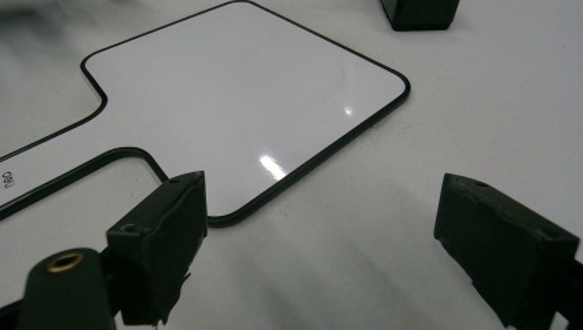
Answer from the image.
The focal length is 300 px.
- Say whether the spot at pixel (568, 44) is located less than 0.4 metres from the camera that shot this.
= Yes.
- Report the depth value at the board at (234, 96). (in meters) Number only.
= 0.195
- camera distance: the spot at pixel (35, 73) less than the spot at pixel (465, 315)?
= No.
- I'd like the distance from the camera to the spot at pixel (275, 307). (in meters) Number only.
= 0.115
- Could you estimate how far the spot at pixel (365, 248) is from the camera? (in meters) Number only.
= 0.129
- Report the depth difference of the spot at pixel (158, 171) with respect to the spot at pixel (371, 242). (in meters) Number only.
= 0.028
